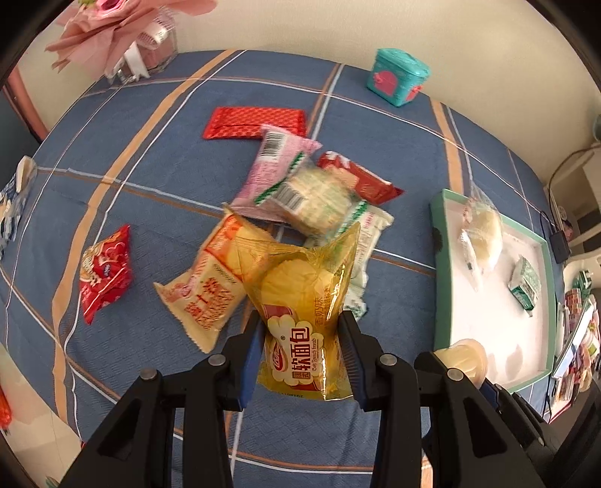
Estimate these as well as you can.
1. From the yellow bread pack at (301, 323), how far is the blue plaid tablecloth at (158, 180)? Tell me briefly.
roughly 22.1 cm
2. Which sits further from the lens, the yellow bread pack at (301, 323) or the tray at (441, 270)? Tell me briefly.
My answer is the tray.
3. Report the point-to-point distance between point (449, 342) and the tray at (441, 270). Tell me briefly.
approx 7.3 cm
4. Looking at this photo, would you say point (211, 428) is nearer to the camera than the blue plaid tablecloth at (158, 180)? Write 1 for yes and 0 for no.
1
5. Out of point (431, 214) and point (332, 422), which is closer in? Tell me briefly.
Point (332, 422), it seems.
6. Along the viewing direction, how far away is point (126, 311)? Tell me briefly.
Roughly 16.5 cm.
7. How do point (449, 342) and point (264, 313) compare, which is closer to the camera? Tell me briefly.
Point (264, 313).
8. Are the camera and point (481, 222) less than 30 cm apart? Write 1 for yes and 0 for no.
1
